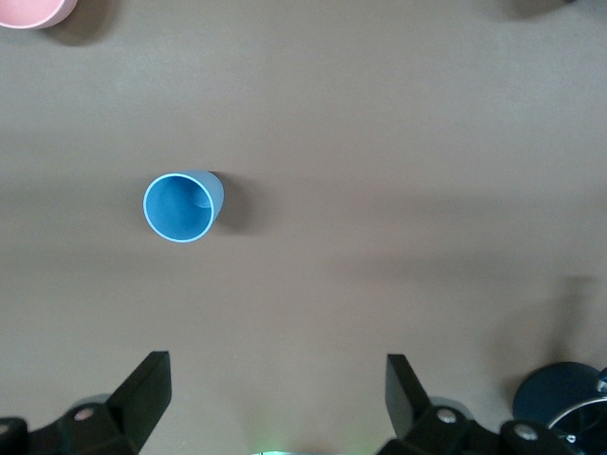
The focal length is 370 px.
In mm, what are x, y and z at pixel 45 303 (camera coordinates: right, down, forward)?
(-399, 115, 556)

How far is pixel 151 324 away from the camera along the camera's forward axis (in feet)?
1.85

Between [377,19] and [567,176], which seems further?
[567,176]

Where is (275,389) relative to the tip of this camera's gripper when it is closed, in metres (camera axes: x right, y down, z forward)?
(-0.039, 0.203, 0.435)

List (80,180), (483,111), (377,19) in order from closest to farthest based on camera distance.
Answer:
1. (377,19)
2. (483,111)
3. (80,180)

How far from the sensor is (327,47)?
447mm

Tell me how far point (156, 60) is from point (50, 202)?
0.820 ft

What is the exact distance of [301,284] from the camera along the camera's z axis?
541mm

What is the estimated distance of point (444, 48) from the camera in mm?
446

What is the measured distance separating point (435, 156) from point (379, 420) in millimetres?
442

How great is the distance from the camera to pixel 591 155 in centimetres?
48.2

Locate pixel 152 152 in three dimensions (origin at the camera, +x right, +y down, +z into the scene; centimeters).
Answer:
(-20.5, -10.2, 48.7)

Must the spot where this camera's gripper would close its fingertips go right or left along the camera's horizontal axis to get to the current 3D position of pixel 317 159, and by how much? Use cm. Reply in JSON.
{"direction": "right", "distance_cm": 2.6}

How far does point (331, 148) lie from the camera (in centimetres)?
48.3

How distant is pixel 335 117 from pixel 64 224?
407mm

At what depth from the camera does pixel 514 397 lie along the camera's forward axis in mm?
598

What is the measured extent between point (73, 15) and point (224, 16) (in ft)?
0.60

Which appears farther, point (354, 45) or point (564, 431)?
point (564, 431)

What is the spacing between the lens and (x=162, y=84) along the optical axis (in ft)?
1.51

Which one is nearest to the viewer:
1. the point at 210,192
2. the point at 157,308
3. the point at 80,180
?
the point at 210,192

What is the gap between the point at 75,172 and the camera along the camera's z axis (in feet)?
1.63

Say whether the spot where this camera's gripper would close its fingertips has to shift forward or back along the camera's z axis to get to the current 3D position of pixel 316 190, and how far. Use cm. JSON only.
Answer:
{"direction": "forward", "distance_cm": 33.6}

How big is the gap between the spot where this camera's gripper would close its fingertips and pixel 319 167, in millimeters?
358

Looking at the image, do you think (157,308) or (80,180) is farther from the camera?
(157,308)

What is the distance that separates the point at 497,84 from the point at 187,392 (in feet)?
2.12

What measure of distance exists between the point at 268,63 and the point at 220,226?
0.735 ft

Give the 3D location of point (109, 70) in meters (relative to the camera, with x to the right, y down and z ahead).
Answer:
(-0.247, -0.199, 0.457)
